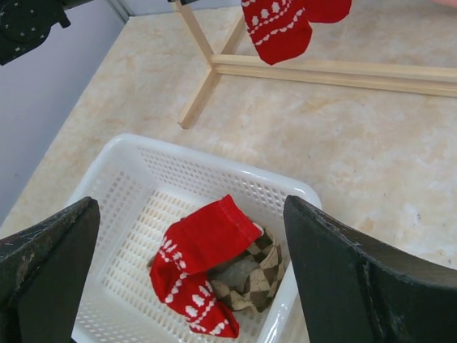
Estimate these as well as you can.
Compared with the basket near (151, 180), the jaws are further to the right in the image.
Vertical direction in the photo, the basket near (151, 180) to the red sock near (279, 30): up.
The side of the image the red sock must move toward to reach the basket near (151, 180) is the left.
